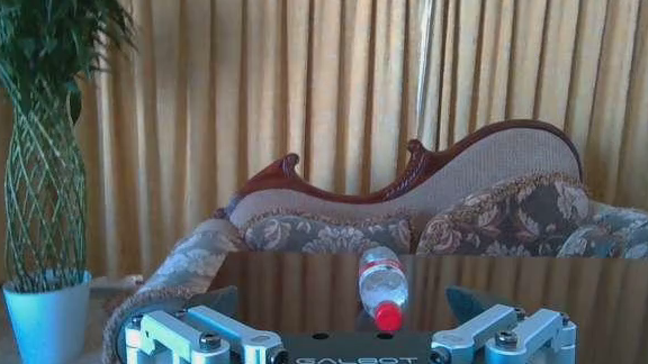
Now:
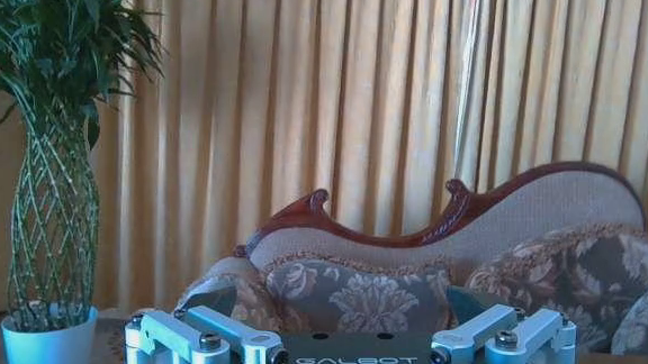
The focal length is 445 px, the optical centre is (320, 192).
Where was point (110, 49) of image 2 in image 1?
[88, 28]
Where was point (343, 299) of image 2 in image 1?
[315, 248]
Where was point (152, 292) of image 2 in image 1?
[139, 258]
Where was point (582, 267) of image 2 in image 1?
[523, 212]
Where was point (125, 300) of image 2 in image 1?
[114, 267]
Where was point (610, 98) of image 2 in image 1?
[556, 61]
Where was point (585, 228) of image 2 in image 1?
[525, 177]
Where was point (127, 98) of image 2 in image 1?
[104, 74]
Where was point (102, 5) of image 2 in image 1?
out of view
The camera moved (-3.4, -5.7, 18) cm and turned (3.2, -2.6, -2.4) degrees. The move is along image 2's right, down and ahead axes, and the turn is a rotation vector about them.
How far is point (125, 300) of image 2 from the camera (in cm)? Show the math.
Same point in image 1: (114, 267)
Lens distortion: small
Without the rotation = (114, 267) rotated by (-3.2, 2.6, 2.4) degrees = (133, 283)
Disparity in y = 283 − 300 = -17 px
Pixels from centre = 283 − 192 = 91 px
Depth = (focal length × move down − pixels from centre × move ahead) / disparity = (445 × (-5.7) − 91 × 18) / (-17) = (-2536.5 − 1638) / (-17) = -4174.5 / (-17) = 245.6 cm
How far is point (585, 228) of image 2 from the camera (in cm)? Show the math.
Same point in image 1: (525, 177)
Lens distortion: small
Without the rotation = (525, 177) rotated by (-3.2, 2.6, 2.4) degrees = (550, 211)
Disparity in x = 550 − 585 = -35 px
Pixels from centre = 550 − 320 = 230 px
Depth = (focal length × move right − pixels from centre × move ahead) / disparity = (445 × (-3.4) − 230 × 18) / (-35) = (-1513 − 4140) / (-35) = -5653 / (-35) = 161.5 cm
